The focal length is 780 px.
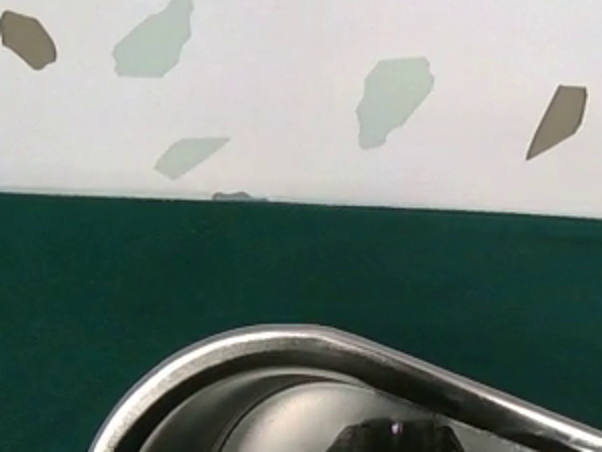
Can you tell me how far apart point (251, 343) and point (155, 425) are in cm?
2.4

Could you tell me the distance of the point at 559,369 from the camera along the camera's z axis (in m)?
0.15

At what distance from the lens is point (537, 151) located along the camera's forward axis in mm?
155

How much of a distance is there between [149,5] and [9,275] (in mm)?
61

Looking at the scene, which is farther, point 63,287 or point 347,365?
point 63,287

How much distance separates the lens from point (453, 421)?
14.3 cm

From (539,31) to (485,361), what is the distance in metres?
0.07

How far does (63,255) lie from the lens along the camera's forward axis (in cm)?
16.4

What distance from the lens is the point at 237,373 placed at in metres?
0.15

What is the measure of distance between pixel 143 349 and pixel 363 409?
45 mm

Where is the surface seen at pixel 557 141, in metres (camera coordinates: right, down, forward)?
(0.052, -0.018, 0.155)

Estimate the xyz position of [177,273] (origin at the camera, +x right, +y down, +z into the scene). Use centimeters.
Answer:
(-2.4, 1.0, 16.0)

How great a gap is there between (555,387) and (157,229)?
0.09 metres

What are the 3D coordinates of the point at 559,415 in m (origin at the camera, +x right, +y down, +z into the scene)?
(0.047, 0.035, 0.136)

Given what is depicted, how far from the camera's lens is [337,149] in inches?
6.33

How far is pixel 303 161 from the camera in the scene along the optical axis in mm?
161

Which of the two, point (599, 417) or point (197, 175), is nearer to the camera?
point (599, 417)

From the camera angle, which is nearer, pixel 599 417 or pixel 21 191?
pixel 599 417

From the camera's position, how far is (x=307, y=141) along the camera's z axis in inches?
6.37

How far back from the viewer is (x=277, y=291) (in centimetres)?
15.7
